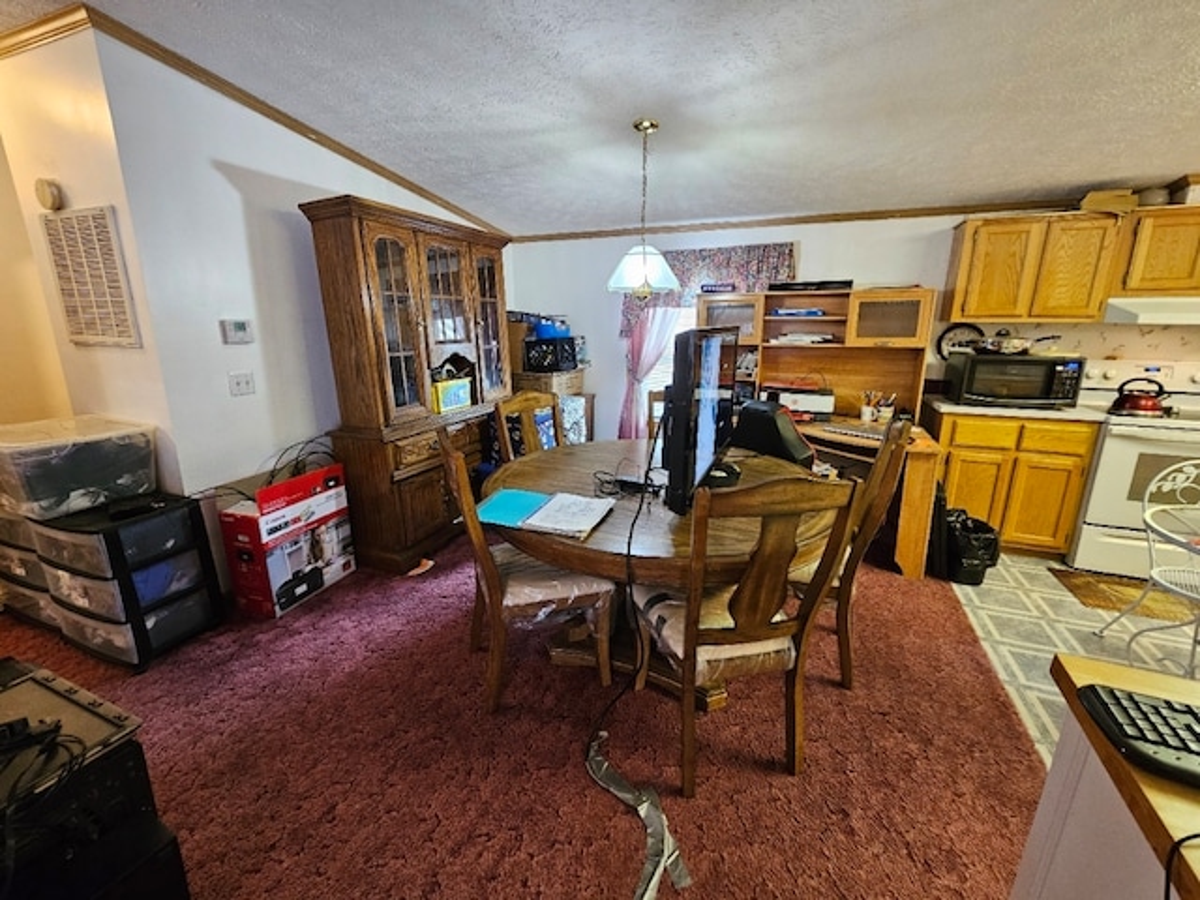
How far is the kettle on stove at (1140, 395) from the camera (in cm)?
275.0
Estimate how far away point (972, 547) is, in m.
2.619
